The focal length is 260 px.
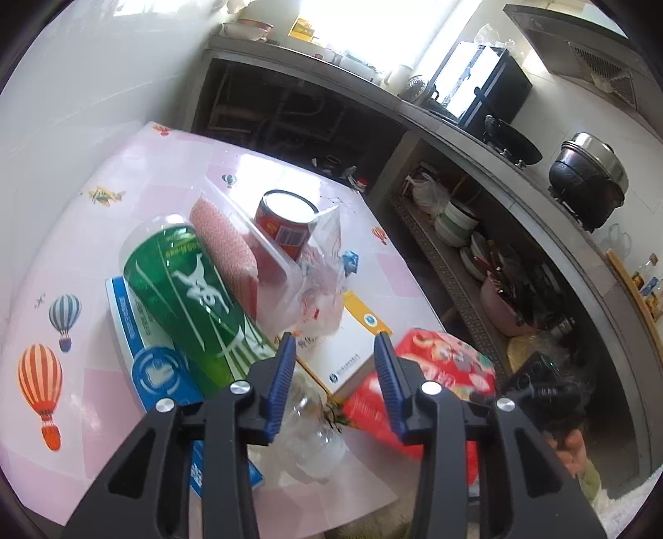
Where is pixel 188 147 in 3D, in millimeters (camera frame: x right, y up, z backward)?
(-301, 280, -429)

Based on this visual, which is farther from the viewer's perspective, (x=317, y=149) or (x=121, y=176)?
(x=317, y=149)

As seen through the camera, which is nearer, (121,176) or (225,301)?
(225,301)

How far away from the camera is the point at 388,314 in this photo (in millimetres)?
347

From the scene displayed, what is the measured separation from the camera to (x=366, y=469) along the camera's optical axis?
0.184 meters

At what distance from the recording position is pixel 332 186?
1.874 feet

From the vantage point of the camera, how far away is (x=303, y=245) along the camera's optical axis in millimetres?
258

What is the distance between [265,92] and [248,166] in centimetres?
109.8

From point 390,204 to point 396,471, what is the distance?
1.173 metres

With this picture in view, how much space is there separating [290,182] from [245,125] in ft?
3.844

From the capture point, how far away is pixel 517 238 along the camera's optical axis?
942 millimetres

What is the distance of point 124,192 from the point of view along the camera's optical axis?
271 mm

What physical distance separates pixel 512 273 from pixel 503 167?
44.3 centimetres

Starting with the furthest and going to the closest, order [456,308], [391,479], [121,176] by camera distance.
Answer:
[456,308] > [121,176] > [391,479]

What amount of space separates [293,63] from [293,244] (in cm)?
104.5

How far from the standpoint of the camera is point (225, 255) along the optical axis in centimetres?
18.1

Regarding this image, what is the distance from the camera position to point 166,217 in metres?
0.153

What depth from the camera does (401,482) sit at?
182 mm

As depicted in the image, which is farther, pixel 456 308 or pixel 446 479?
pixel 456 308

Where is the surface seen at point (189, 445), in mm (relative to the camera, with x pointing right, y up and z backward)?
(-46, -54, -61)

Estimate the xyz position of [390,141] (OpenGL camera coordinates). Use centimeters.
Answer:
(35.3, 80.5, -130.8)

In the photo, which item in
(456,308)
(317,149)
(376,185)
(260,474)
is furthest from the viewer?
(317,149)

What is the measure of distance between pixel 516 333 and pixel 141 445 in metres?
0.899
